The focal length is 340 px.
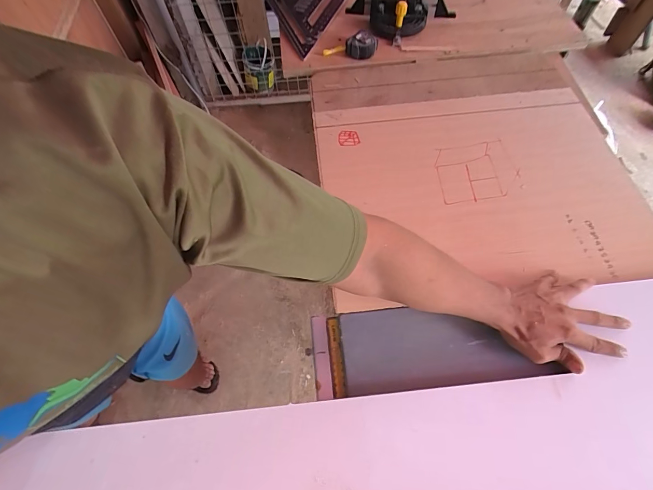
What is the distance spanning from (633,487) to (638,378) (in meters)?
0.132

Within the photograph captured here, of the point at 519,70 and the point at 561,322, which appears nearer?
the point at 561,322

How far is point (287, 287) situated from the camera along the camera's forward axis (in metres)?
1.411

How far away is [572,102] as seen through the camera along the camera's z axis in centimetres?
72.1

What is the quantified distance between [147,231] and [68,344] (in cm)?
11.1

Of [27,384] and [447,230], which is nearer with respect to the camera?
[27,384]

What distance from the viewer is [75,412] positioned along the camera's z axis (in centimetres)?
43.6

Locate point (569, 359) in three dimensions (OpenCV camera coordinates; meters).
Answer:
(0.325, 0.153, 0.452)

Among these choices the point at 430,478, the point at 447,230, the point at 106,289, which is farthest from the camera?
the point at 447,230

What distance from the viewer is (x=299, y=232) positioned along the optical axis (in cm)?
25.4

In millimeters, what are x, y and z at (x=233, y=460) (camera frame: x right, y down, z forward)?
(-115, 267, 419)

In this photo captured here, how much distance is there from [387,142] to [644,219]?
1.540 feet

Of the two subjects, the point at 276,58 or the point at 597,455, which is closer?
the point at 597,455

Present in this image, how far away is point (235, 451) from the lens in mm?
423

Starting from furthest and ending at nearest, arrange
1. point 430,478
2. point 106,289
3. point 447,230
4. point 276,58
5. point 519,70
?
point 276,58
point 519,70
point 447,230
point 430,478
point 106,289

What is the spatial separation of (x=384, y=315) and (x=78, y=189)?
436 mm

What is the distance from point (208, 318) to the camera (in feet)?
4.216

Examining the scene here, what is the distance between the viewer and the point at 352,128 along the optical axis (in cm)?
70.1

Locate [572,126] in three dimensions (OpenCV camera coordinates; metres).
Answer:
(0.503, -0.242, 0.691)

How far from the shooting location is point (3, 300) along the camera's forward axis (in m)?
0.163

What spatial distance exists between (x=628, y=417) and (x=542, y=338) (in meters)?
0.142

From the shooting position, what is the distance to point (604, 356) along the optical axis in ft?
1.519

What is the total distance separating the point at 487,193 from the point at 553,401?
34.8 cm
